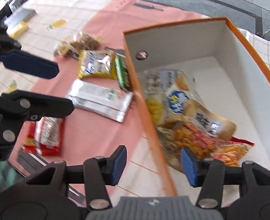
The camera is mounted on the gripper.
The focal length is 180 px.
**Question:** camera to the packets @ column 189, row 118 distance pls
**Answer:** 27.5 centimetres

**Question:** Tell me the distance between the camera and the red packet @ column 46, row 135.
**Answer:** 32.2 centimetres

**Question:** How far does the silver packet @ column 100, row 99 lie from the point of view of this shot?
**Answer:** 36.0 centimetres

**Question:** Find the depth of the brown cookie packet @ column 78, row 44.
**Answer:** 40.2 centimetres

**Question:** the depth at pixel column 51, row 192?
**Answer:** 6.2 centimetres

